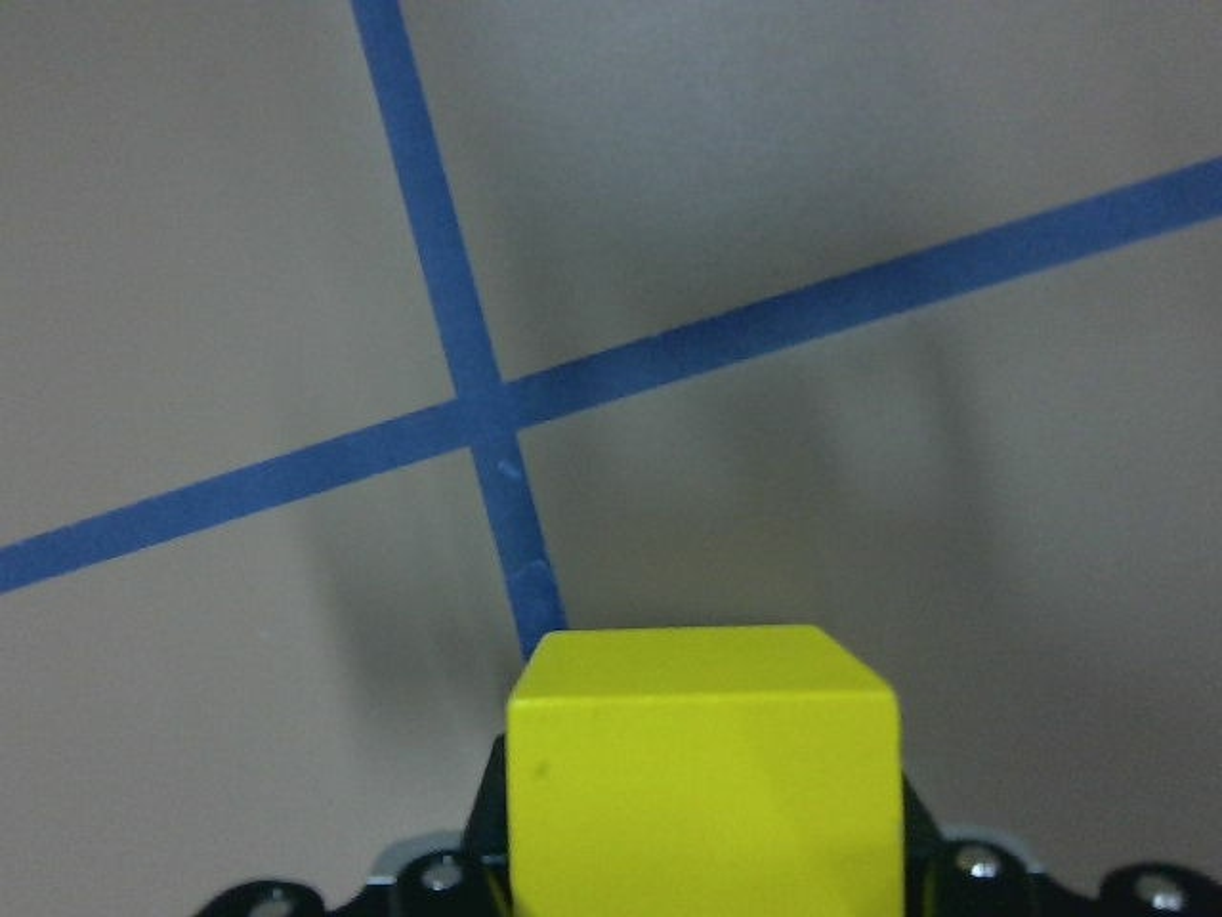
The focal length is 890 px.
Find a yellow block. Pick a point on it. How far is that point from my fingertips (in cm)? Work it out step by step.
Where the fingertips would meet: at (684, 779), depth ≈ 16.0 cm
Yellow block: at (707, 772), depth ≈ 11.6 cm
Ahead = object depth − fingertip depth = 11.6 − 16.0 = -4.4 cm
Right of the fingertips ≈ -0.1 cm
Down from the fingertips ≈ -1.7 cm
Total distance = √(ahead² + right² + down²) = √((-4.4)² + (-0.1)² + (-1.7)²) = 4.7 cm
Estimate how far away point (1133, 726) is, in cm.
15.2
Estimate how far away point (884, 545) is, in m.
0.16
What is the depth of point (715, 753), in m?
0.12
